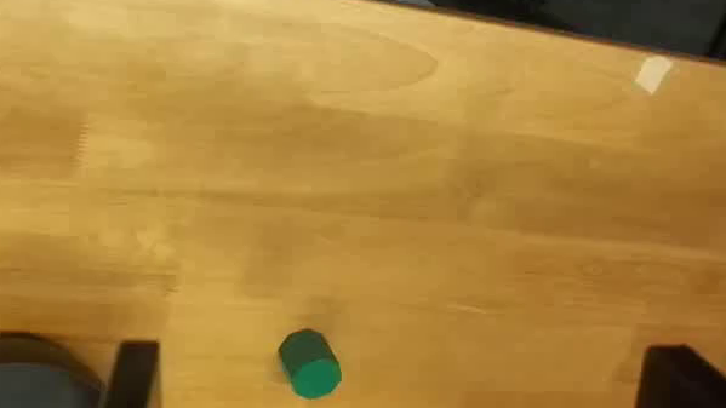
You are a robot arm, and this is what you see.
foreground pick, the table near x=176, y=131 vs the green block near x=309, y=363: table
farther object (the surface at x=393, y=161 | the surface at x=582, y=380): surface at x=582, y=380
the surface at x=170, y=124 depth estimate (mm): 555
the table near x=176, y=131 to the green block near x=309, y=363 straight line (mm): 202
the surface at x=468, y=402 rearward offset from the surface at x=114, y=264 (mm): 186
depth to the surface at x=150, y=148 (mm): 557
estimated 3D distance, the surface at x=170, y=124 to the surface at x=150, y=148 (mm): 20
